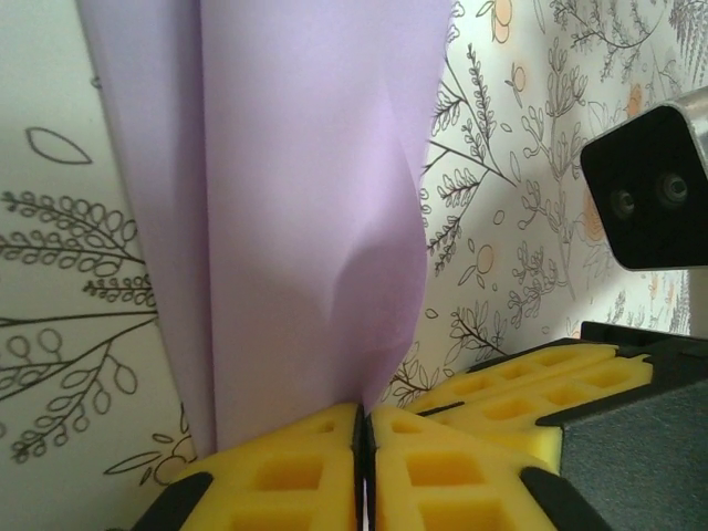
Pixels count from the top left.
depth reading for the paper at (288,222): 8 cm
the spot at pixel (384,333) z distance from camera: 10 cm
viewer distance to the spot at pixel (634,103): 21 cm
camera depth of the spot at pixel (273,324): 8 cm
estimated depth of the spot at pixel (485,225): 13 cm
